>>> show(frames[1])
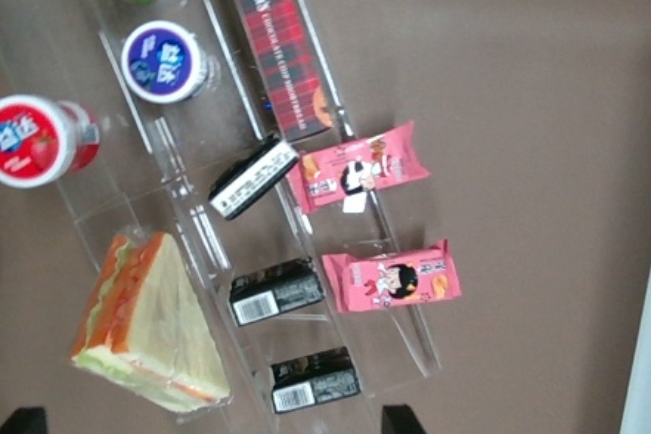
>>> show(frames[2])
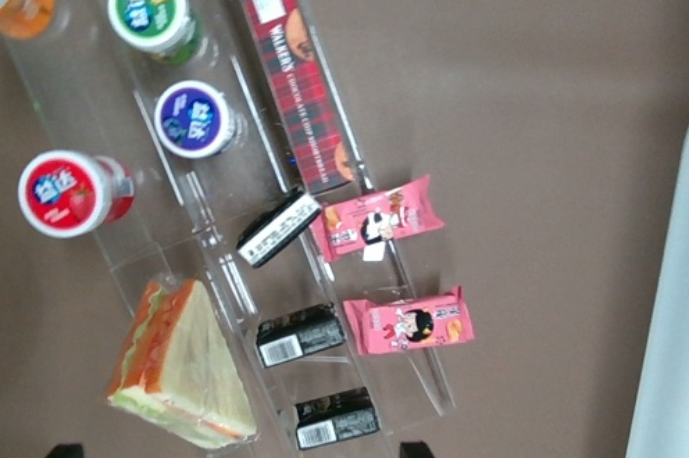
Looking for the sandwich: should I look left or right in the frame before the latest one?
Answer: Left.
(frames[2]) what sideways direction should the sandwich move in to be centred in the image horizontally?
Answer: Right.
